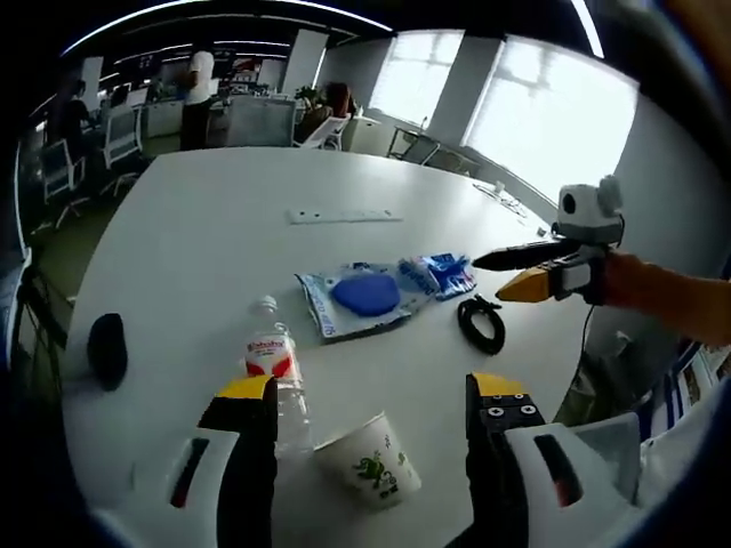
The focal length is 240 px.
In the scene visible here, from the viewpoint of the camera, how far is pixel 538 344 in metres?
0.404

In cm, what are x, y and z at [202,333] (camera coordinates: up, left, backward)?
(-7.4, 20.6, -23.3)

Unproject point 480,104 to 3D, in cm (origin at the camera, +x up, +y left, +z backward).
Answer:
(201.3, -129.5, -214.8)

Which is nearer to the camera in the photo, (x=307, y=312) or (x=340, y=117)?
(x=307, y=312)

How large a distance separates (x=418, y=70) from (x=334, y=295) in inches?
158.29

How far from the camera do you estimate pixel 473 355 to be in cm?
33.9

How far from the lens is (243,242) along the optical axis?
0.376 m

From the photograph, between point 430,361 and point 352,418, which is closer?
point 352,418

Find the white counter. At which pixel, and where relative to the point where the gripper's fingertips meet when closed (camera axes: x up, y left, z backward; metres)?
(227,230), offset (0.130, 0.266, -0.263)

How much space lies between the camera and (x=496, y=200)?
1.293 metres

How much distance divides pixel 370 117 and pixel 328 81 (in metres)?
2.223

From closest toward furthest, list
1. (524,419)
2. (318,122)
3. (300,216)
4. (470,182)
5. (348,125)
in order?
(524,419), (300,216), (470,182), (318,122), (348,125)

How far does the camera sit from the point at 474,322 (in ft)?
1.309

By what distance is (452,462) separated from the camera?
0.663 ft

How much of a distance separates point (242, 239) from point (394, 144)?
3.121 meters

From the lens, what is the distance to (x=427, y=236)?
1.928 ft

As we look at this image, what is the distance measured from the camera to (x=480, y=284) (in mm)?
500

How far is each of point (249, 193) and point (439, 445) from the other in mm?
611

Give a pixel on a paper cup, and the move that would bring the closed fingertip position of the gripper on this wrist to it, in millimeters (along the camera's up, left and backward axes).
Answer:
(368, 461), offset (-98, 0, -22)
